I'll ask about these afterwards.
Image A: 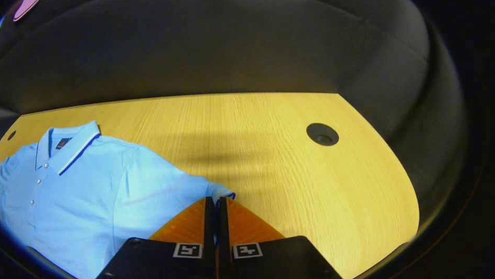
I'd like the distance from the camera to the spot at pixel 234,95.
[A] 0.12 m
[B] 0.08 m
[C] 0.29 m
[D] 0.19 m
C
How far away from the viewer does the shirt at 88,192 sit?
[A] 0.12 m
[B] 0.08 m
A
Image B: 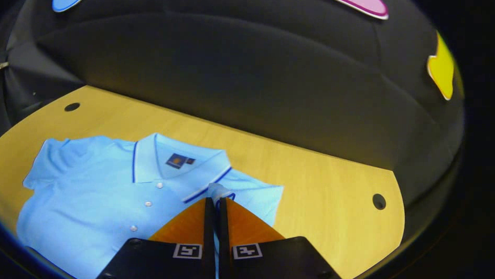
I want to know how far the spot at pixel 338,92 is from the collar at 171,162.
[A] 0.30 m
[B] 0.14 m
A
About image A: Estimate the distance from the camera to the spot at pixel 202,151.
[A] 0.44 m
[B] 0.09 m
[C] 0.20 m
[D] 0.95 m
C
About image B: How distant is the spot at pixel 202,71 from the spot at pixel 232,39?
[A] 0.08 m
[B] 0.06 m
A
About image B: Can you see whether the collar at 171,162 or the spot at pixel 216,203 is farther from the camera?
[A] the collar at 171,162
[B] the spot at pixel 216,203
A
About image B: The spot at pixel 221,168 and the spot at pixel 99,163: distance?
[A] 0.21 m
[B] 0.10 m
A
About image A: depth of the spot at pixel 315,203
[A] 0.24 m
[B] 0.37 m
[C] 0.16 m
C
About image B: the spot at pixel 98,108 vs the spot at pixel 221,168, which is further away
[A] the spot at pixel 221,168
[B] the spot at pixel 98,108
B
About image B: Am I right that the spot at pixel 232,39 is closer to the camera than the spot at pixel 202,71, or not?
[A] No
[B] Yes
B
